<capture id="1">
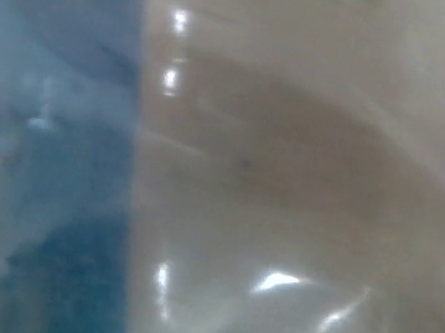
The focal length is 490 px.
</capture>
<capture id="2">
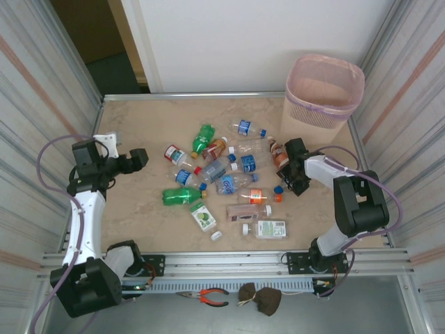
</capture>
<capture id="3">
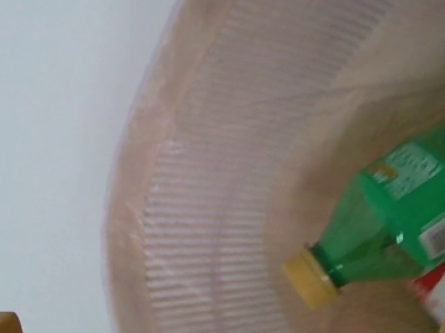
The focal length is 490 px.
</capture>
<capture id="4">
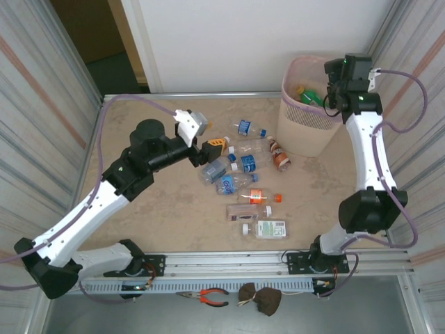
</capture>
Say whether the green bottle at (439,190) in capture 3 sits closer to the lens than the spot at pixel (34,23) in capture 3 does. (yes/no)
yes
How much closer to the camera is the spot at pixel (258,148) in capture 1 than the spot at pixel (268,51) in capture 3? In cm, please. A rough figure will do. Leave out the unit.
16
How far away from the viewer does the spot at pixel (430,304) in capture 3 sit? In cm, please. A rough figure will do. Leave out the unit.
28
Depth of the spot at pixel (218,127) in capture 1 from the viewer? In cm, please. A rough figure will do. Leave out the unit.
9
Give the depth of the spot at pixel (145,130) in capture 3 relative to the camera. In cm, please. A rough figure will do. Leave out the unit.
26
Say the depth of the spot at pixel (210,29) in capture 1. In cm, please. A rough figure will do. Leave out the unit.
8
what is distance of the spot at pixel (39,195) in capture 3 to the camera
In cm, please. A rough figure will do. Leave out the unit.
40
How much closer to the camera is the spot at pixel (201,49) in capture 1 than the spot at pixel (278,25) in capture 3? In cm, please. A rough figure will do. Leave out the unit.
15
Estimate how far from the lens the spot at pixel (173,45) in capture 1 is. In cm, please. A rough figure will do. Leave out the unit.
9
